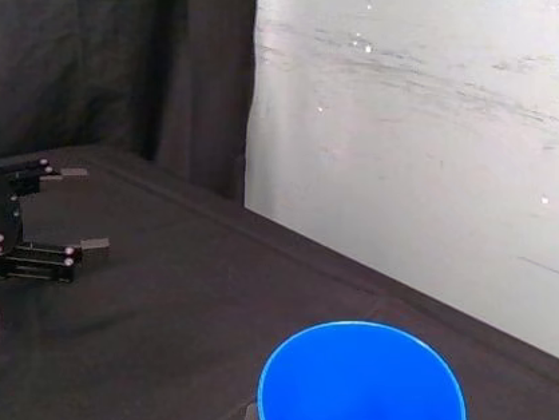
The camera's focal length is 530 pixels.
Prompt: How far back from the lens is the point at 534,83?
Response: About 0.644 m from the camera.

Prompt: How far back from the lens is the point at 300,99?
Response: About 0.939 m from the camera.

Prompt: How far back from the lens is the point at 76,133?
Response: About 0.856 m from the camera.

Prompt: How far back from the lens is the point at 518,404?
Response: About 0.383 m from the camera.

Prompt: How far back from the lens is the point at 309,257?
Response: About 0.579 m from the camera.

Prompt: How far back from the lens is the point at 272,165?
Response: About 1.031 m from the camera.

